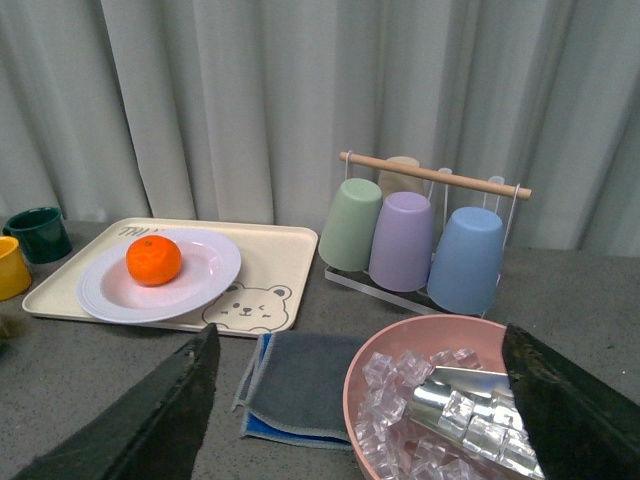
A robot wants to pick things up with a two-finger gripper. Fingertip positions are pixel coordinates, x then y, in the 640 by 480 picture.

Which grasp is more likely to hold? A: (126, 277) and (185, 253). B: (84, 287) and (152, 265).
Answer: A

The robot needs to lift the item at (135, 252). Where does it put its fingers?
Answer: [[122, 270], [186, 254]]

